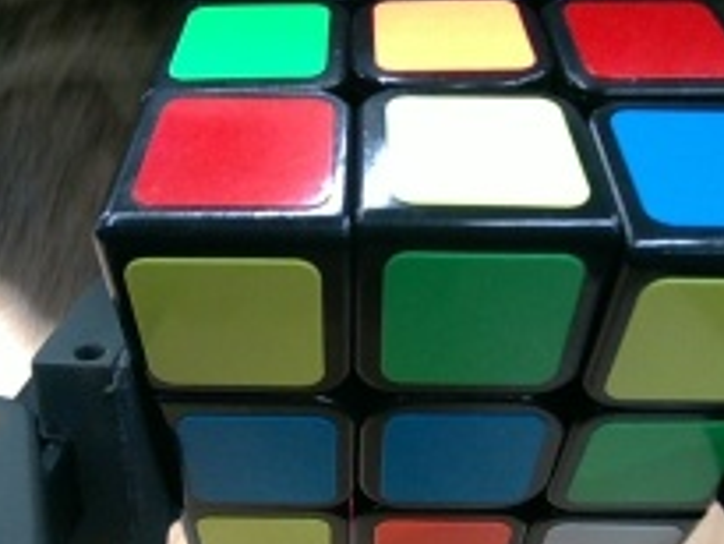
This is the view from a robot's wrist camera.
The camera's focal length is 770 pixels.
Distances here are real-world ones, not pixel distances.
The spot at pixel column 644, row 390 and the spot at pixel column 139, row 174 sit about 5 cm from each other.
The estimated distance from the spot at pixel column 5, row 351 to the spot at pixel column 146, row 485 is 29 cm.
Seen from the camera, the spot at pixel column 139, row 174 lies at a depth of 6 cm.
